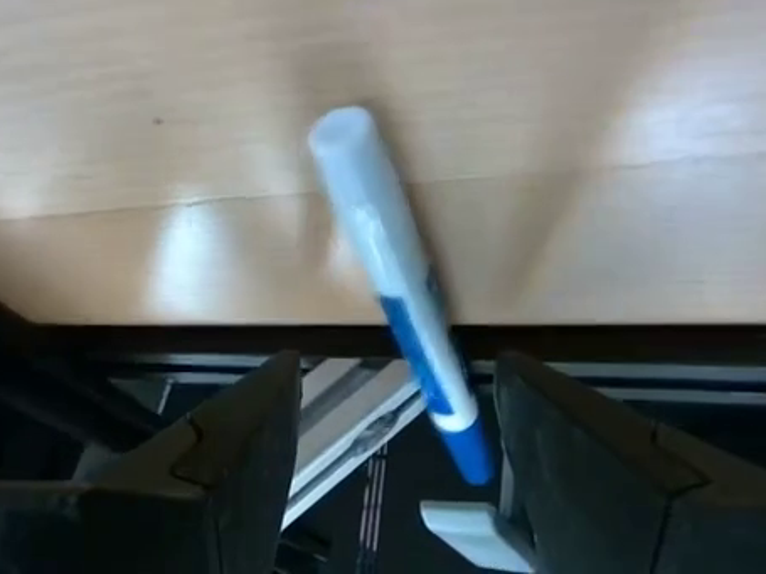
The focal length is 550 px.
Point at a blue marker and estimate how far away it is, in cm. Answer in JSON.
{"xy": [357, 175], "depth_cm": 7.4}
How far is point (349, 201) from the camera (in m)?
0.078
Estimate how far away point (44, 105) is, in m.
0.082
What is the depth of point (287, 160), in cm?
8.4
